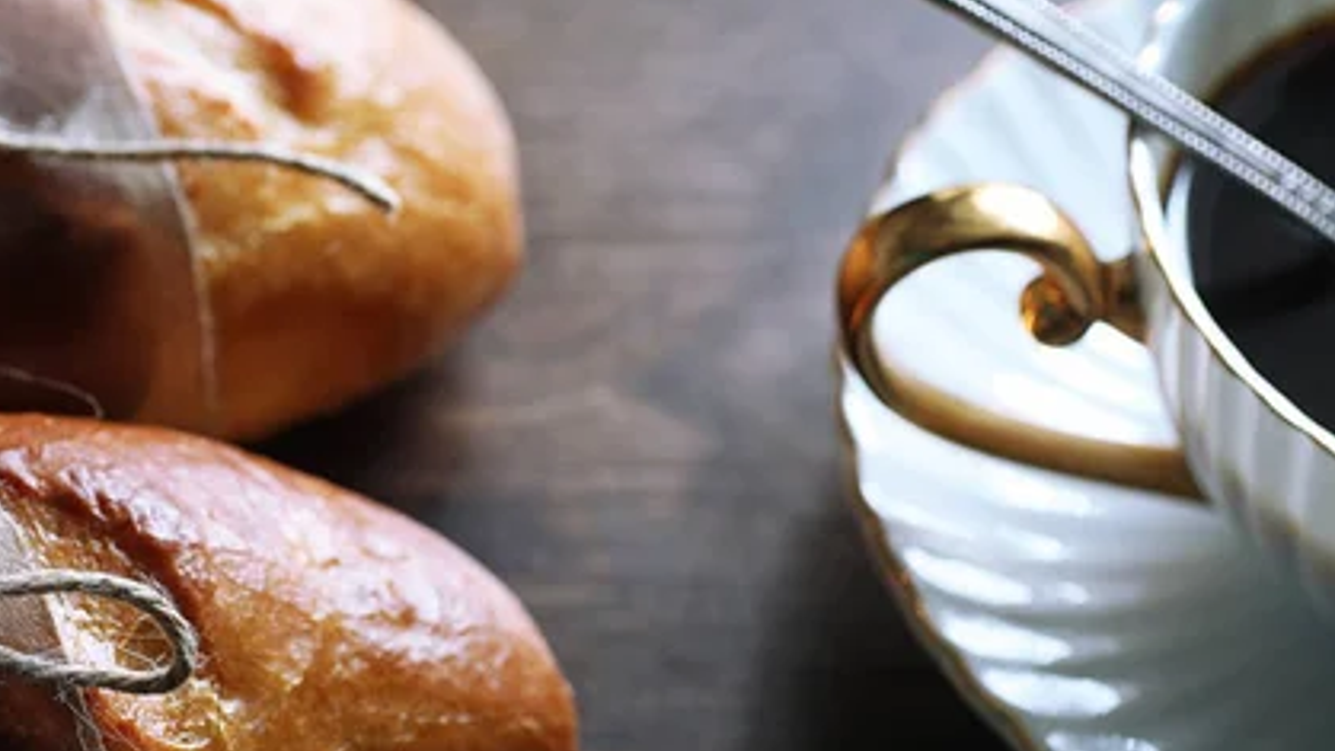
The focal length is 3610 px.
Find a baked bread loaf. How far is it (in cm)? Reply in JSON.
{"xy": [292, 698], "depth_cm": 39.1}
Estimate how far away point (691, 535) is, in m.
0.462
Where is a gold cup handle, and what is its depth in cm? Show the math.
Location: (1039, 308)
Opposite edges: (883, 212), (1199, 496)
Apparent size = √((1199 − 883)² + (496 − 212)²) = 425 px
Actual size ≈ 4.7 cm
Distance from the camera = focal length × actual size ÷ apparent size = 3610 × 4.7 ÷ 425 = 39.9 cm
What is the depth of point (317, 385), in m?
0.451
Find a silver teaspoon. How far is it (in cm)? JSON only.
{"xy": [1033, 20], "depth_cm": 39.8}
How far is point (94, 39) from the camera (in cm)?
43.0
